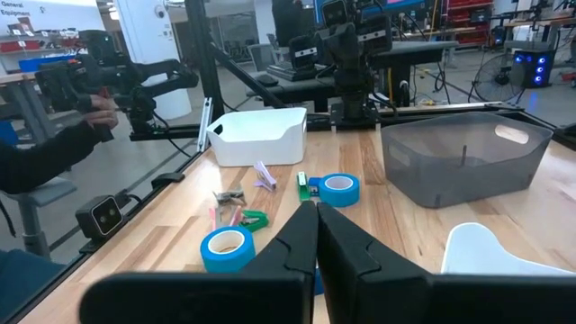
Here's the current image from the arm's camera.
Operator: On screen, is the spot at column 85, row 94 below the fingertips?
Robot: no
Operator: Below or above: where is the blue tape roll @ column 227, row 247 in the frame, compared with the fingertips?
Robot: below
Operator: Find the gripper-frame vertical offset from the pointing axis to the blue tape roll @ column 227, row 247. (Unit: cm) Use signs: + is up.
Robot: -15.8
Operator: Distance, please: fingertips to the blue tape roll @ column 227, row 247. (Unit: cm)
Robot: 26.2
